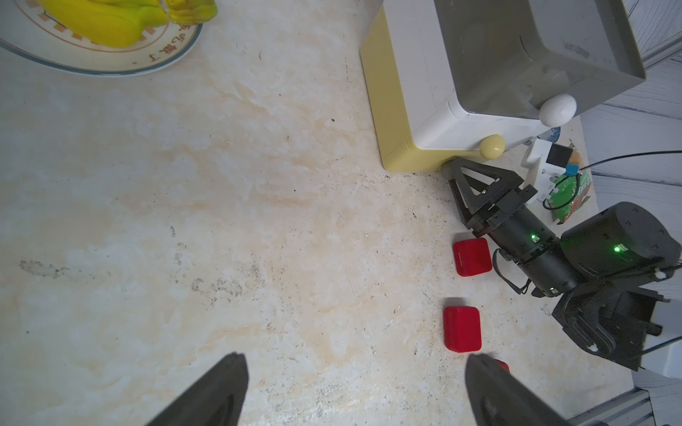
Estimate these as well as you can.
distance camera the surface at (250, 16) Close to 0.328 m.
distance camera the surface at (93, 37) Close to 0.223 m.
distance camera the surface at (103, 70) Close to 0.232 m.
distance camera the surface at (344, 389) Close to 0.289 m.
